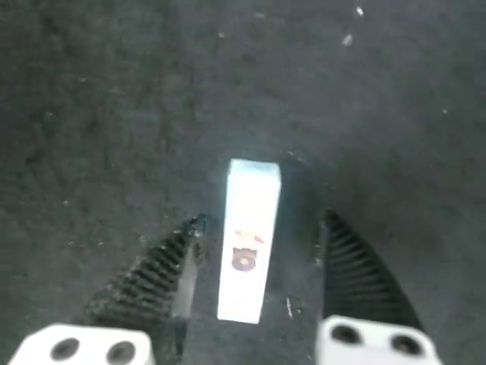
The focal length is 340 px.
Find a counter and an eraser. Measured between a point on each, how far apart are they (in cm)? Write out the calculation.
Counter: at (92, 91), depth ≈ 11.2 cm
Eraser: at (250, 242), depth ≈ 12.3 cm
Gap across the image ≈ 7.2 cm
Depth gap = 12.3 - 11.2 = 1.1 cm
Total distance = sqrt(gap across the image^2 + depth gap^2) = sqrt(7.2^2 + 1.1^2) = 7.3 cm
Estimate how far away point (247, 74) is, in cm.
11.0
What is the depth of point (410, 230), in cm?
13.2
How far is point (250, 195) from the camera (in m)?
0.114
